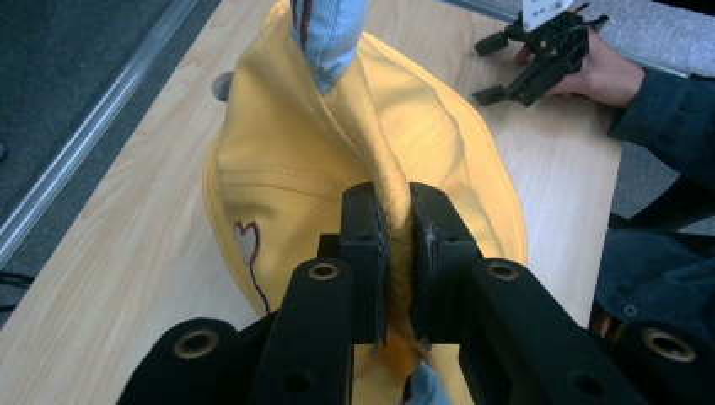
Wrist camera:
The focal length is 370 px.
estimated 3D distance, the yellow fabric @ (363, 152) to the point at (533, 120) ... 457 millimeters
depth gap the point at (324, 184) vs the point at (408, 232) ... 38 millimeters
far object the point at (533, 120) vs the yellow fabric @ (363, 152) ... the point at (533, 120)
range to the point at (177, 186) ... 456 millimeters
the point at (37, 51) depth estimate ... 1263 millimeters
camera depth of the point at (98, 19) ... 1308 millimeters
